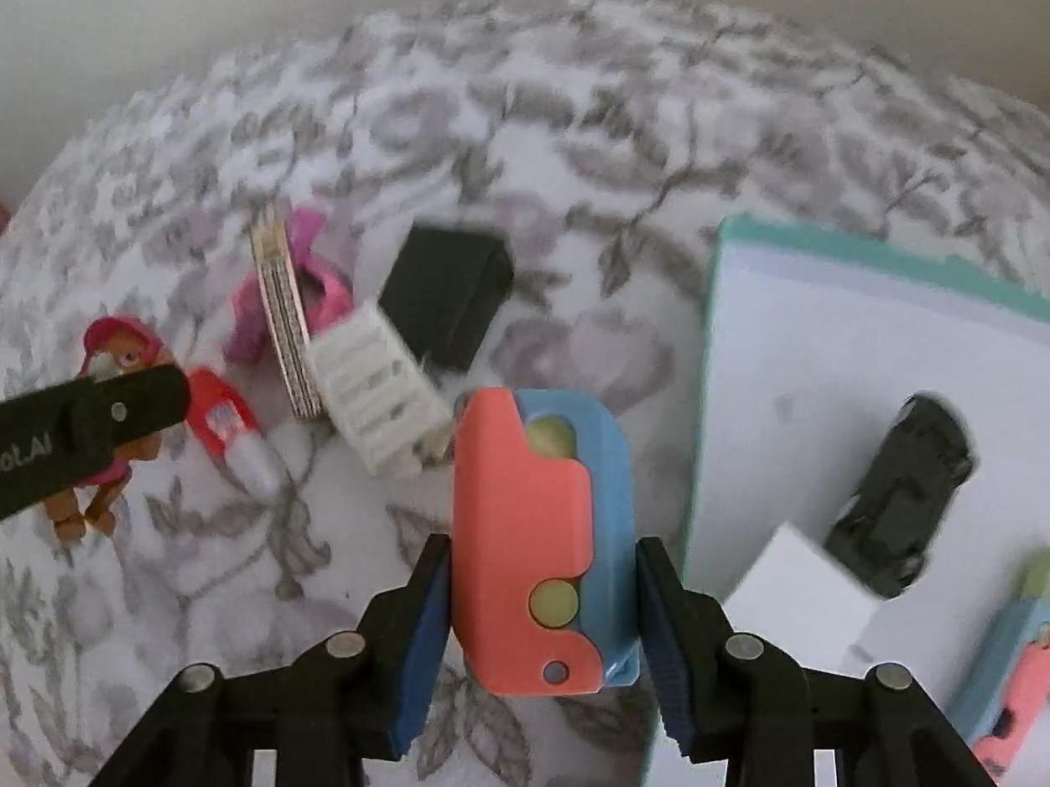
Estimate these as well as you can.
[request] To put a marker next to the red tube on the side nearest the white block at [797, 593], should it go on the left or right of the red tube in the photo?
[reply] right
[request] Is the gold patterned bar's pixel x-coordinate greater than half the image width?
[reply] no
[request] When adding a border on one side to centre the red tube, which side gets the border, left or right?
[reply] left
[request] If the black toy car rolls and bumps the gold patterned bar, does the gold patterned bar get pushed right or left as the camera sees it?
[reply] left
